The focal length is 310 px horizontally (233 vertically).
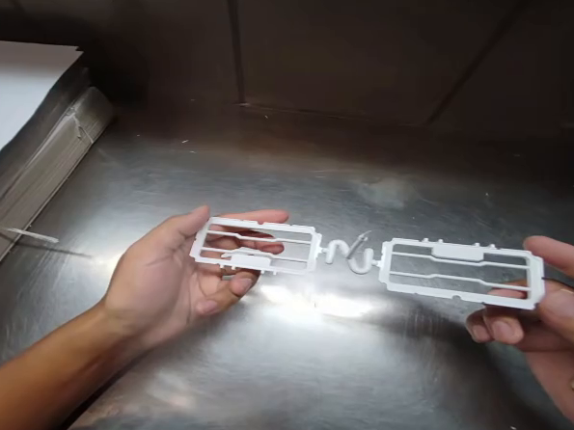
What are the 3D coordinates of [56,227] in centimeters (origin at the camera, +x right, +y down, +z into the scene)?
(-26.8, 2.0, 32.8)

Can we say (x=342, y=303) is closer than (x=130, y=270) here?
No

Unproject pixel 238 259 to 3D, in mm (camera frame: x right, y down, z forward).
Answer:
(-34, 42, 210)

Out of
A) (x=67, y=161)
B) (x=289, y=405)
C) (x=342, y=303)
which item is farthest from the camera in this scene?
(x=67, y=161)

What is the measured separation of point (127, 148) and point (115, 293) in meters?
0.325

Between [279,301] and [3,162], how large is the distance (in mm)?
323

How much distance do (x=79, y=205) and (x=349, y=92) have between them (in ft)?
1.362

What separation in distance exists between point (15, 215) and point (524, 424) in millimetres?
549

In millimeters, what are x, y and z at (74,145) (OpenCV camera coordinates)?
(-264, -113, 367)

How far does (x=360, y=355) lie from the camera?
274 millimetres

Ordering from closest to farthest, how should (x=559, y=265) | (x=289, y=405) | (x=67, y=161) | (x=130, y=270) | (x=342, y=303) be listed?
(x=130, y=270) → (x=559, y=265) → (x=289, y=405) → (x=342, y=303) → (x=67, y=161)

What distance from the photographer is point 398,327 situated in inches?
11.58

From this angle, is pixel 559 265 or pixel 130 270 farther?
pixel 559 265

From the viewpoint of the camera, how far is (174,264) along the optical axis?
199mm

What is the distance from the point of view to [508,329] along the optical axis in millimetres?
197

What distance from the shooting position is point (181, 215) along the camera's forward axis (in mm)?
206

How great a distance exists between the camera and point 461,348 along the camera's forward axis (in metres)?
0.290

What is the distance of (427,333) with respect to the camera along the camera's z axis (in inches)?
11.58

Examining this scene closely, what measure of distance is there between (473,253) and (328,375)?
184 millimetres

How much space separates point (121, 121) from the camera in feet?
1.438

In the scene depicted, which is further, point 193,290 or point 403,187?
point 403,187

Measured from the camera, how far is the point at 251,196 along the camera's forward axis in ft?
1.207

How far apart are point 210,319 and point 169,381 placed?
0.254 ft
